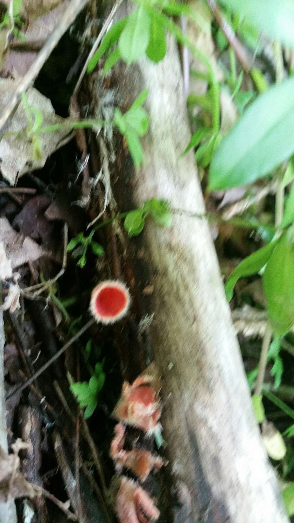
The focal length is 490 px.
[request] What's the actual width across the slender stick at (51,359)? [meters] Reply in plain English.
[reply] That'd be about 0.001 metres.
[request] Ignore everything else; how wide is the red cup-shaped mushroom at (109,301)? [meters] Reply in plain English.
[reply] About 0.010 metres across.
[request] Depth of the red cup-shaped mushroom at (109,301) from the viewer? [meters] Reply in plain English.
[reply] Maybe 0.118 metres.
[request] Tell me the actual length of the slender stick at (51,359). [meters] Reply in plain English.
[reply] Around 0.029 metres long.
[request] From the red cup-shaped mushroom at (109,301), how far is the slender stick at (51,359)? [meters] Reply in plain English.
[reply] Roughly 0.020 metres.
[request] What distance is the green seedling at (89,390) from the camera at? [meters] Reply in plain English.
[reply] 0.119 metres or so.
